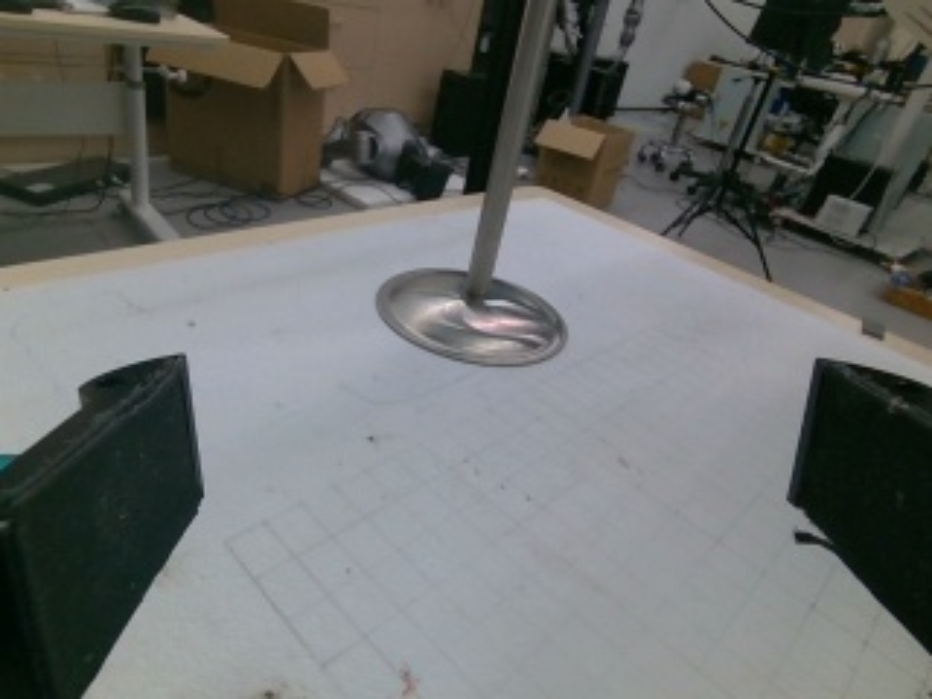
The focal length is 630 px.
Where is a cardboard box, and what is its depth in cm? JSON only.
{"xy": [243, 117], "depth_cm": 228.2}
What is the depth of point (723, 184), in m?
3.128
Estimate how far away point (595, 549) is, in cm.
30.6
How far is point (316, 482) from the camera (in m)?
0.312
